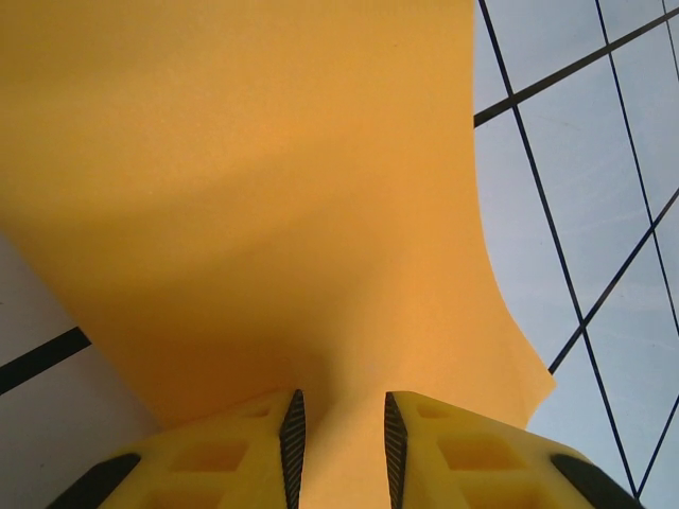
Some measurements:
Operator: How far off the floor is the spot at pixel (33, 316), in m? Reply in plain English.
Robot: The spot at pixel (33, 316) is 0.00 m above the floor.
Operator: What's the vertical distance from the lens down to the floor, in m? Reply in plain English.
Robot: The lens's height over the floor is 0.09 m.
